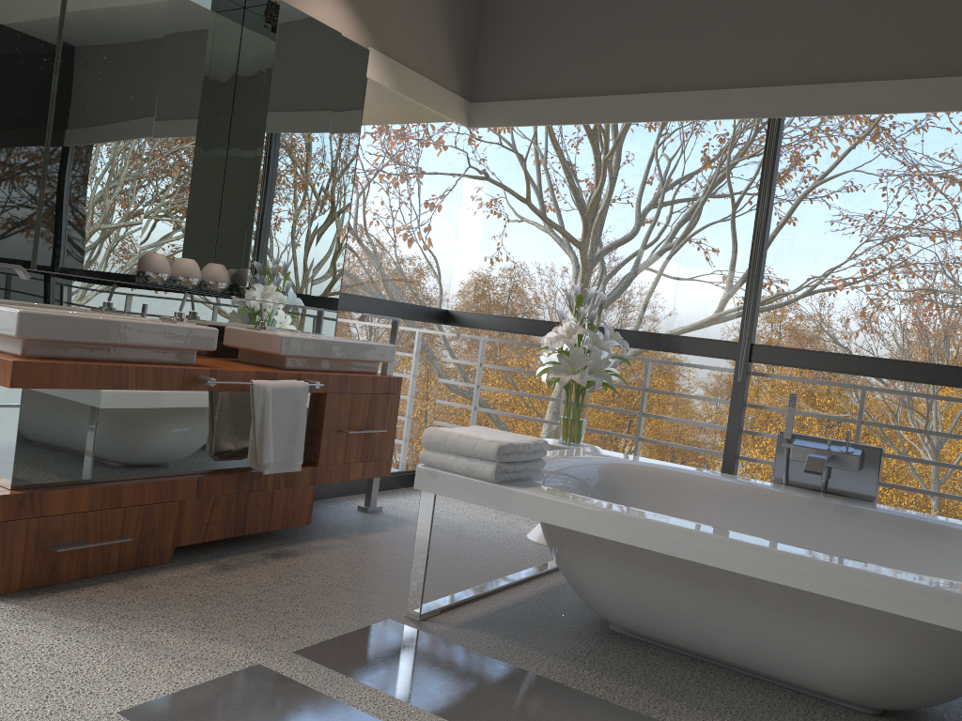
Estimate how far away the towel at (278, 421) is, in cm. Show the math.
Edge pixels: (280, 380), (276, 473)
Actual size ≈ 36.2 cm
Apparent size = √((280 - 276)² + (473 - 380)²) = 93 px
Focal length ≈ 830 px
Depth = focal length × actual size / apparent size = 830 × 36.2 / 93 = 323.1 cm
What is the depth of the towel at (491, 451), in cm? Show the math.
Edge pixels: (421, 441), (545, 466)
Actual size ≈ 42.1 cm
Apparent size = √((545 - 421)² + (466 - 441)²) = 126 px
Depth = focal length × actual size / apparent size = 830 × 42.1 / 126 = 277.3 cm
